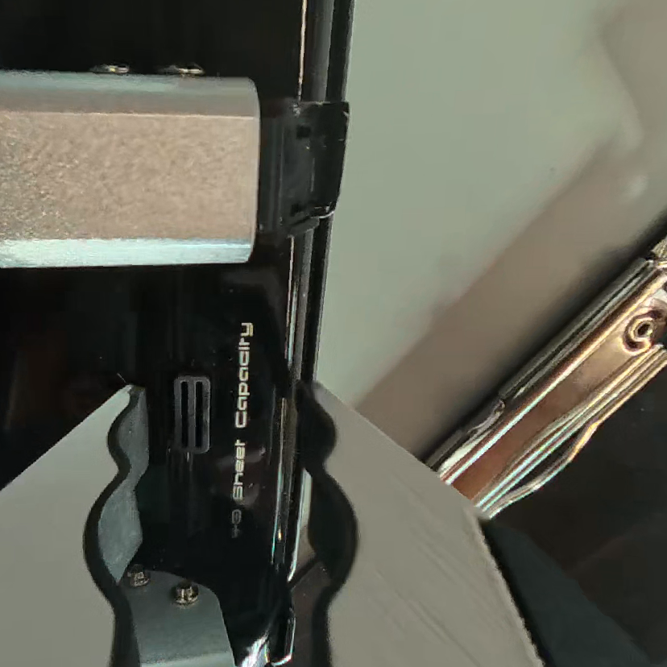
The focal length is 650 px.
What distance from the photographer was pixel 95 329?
5.30 inches

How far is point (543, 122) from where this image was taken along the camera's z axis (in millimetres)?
175

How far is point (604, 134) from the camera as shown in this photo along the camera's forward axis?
7.07 inches

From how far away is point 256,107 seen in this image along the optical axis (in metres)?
0.096

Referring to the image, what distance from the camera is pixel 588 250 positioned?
0.620ft
